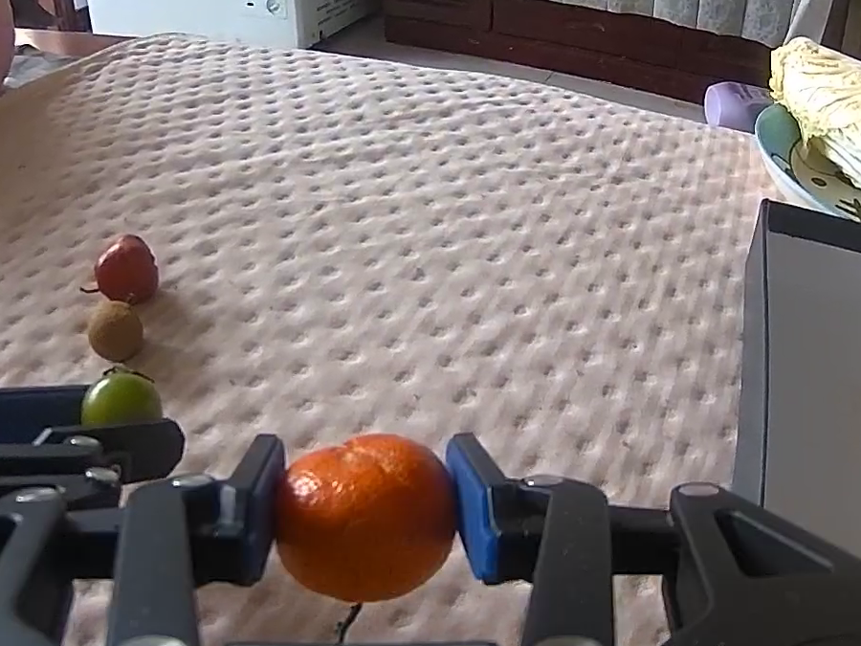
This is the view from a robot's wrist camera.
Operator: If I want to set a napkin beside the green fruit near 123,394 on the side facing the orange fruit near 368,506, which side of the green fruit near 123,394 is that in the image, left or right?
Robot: right
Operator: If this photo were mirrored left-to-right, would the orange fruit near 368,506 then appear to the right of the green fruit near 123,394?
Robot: no
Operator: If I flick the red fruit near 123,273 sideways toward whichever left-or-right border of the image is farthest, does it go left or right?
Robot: right
